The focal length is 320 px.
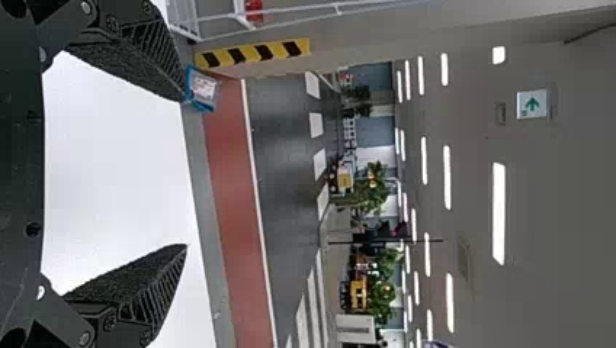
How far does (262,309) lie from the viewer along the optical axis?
123.66 inches

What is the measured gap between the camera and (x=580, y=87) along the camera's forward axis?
2.29 m

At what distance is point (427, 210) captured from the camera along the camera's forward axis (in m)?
8.31

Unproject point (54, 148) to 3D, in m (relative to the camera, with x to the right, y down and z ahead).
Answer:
(-0.260, -0.025, 0.319)

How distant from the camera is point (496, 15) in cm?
176.1

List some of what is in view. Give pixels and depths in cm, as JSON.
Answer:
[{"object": "ceiling", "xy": [567, 254], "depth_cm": 257.4}]

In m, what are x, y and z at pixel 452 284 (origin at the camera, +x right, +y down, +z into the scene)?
(2.863, 2.233, 6.202)

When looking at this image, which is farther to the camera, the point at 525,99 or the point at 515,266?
the point at 515,266

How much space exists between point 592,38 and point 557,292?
2088 mm

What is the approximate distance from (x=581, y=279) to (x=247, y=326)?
2733 mm

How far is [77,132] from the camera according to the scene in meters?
0.34

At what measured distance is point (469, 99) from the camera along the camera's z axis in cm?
467.0

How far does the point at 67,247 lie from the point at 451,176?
6.34 metres

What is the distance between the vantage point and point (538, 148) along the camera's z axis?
2901 mm

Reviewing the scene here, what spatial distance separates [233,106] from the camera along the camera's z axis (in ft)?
9.11

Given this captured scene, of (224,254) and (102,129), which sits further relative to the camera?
(224,254)

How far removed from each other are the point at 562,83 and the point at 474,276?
3433 millimetres

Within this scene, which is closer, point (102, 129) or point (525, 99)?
point (102, 129)
